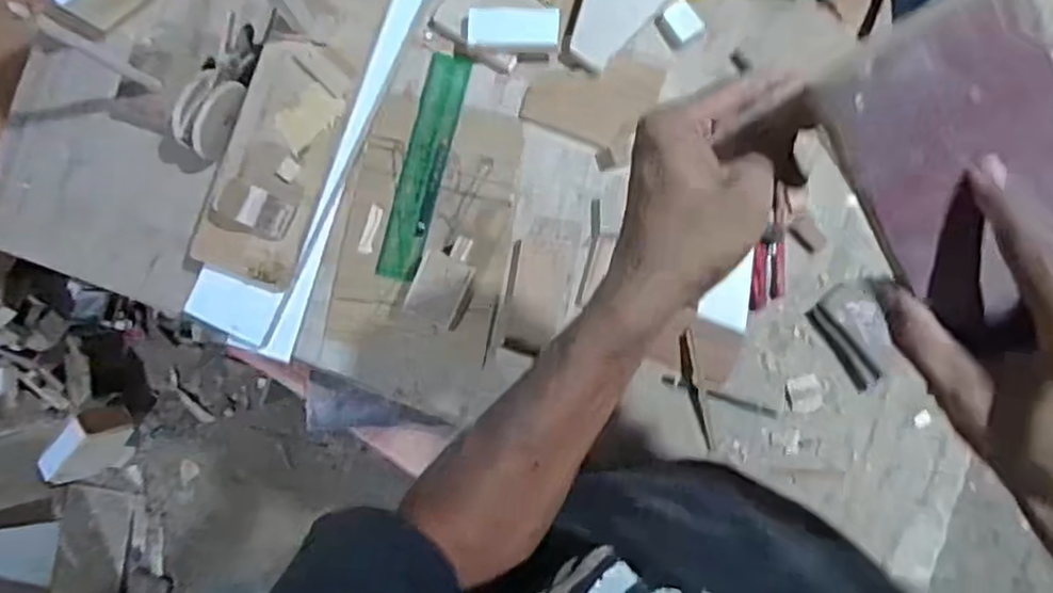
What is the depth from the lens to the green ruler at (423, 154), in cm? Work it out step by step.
Edge pixels: (453, 55), (393, 279)
Physical size parallel to the image plane ≈ 25.0 cm
Size in pixels = √((453 − 393)² + (279 − 55)²) = 232 px
Focal length ≈ 710 px
Depth = focal length × physical size ÷ size in pixels = 710 × 25.0 ÷ 232 = 76.5 cm
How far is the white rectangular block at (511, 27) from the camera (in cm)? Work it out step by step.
Edge pixels: (462, 31), (559, 33)
Physical size parallel to the image plane ≈ 10.1 cm
Size in pixels = √((559 − 462)² + (33 − 31)²) = 97 px
Depth = focal length × physical size ÷ size in pixels = 710 × 10.1 ÷ 97 = 73.9 cm
